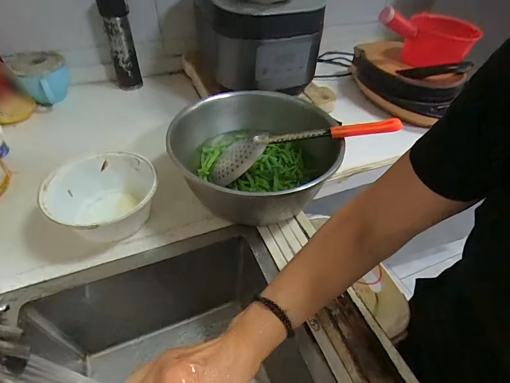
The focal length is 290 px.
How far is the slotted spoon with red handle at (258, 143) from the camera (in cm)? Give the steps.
Edges: (209, 179), (398, 119)
Physical size ≈ 33.6 cm
Apparent size = √((398 - 209)² + (179 - 119)²) = 198 px
Distance = focal length · physical size / apparent size = 290 · 33.6 / 198 = 49.2 cm
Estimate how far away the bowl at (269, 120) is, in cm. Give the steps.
Edges: (166, 151), (345, 151)
Physical size ≈ 32.9 cm
Apparent size = 345 - 166 = 179 px
Distance = focal length · physical size / apparent size = 290 · 32.9 / 179 = 53.3 cm
